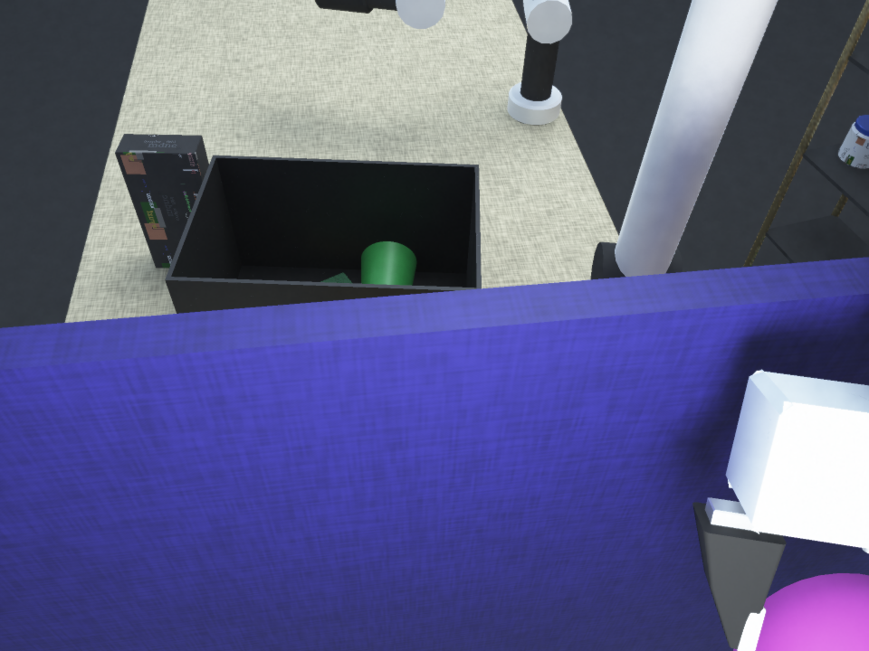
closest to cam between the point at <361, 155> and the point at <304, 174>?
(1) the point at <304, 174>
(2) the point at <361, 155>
(1) the point at <304, 174>
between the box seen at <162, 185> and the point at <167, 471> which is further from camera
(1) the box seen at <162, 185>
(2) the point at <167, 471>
(1) the box seen at <162, 185>
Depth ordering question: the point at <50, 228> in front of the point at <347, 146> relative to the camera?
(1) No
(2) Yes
(1) No
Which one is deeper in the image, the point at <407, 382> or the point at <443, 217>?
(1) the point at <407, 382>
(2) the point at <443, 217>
(2) the point at <443, 217>
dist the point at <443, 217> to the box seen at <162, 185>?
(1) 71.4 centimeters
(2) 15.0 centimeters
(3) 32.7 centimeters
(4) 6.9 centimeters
(3) 32.7 centimeters
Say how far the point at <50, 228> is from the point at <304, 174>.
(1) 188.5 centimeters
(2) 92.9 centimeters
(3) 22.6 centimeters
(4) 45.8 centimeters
(1) 188.5 centimeters
